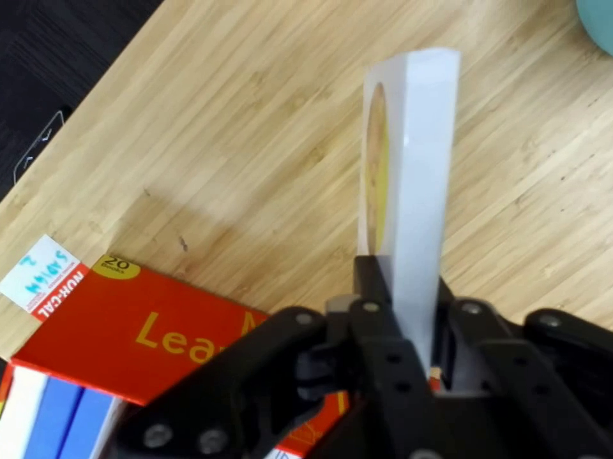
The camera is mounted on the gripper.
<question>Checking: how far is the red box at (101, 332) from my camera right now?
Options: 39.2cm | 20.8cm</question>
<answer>20.8cm</answer>
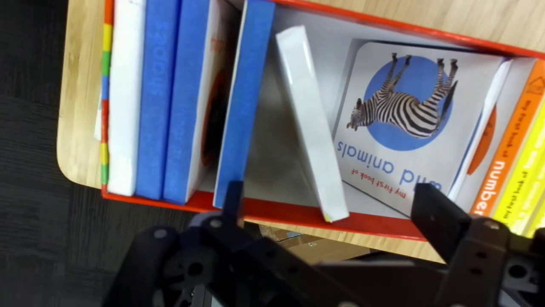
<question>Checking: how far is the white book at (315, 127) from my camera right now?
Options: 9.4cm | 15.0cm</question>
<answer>15.0cm</answer>
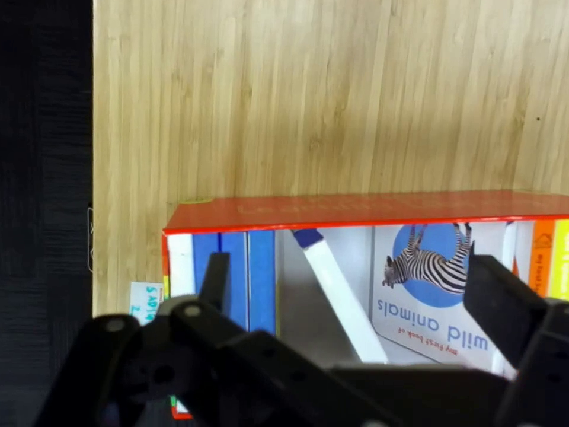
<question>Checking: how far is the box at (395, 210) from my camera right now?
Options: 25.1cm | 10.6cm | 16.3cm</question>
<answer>25.1cm</answer>
